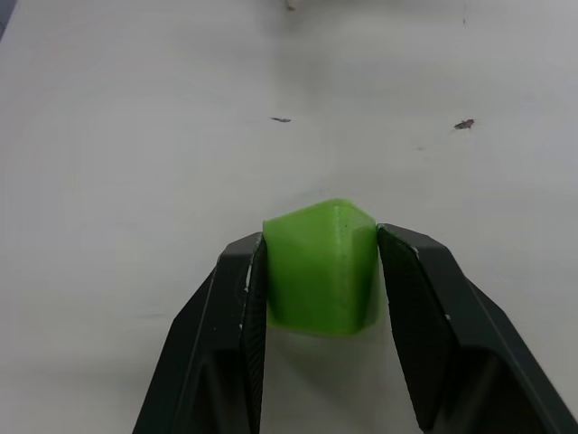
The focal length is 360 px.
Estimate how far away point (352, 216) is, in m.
0.09
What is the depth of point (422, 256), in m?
0.07
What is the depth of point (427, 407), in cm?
6.6
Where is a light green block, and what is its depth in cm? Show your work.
Position in the image: (321, 246)
Opposite edges: (317, 205), (327, 334)
Apparent size = √((327 - 317)² + (334 - 205)²) = 129 px
Real size ≈ 3.0 cm
Distance = focal length · real size / apparent size = 360 · 3.0 / 129 = 8.4 cm
